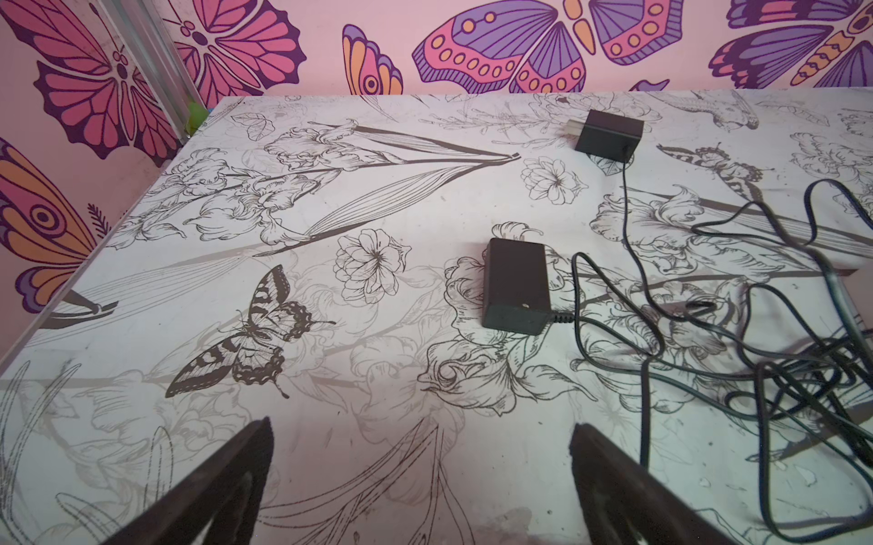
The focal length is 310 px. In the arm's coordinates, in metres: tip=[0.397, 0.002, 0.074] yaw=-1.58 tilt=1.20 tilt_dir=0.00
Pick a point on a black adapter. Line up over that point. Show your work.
Black adapter: pixel (610, 135)
Where the gripper would land: (418, 483)
Offset right in the image ≈ 0.178 m
Offset up in the image ≈ 0.241 m
Image right, in the arm's axes = (cos(yaw), sin(yaw)) = (cos(-1.58), sin(-1.58)) = (-0.009, -1.000)
Image up, in the arm's axes = (-sin(yaw), cos(yaw)) = (1.000, -0.009)
Move = offset right * image right + offset up * image up = 0.178 * (-0.009, -1.000) + 0.241 * (1.000, -0.009) = (0.239, -0.180) m
Goal = tip + move = (0.397, 0.002) + (0.239, -0.180) = (0.636, -0.178) m
Length of the move = sqrt(0.239^2 + (-0.180)^2) = 0.299 m
Already lined up (within 0.02 m)? 0.299 >= 0.02, so no
